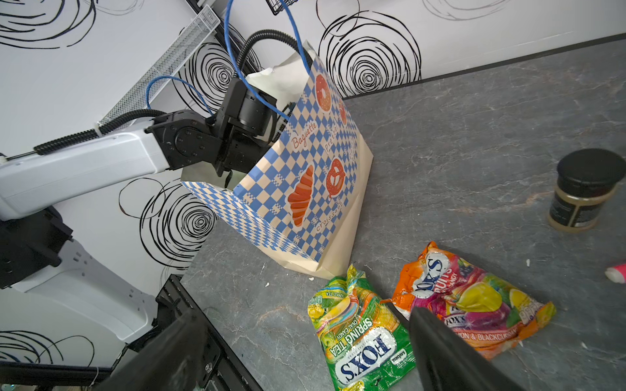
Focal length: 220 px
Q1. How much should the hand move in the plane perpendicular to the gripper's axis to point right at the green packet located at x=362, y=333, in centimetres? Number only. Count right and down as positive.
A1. (8.1, 21.3)

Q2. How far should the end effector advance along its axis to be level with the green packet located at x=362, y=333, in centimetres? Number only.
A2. 12.9

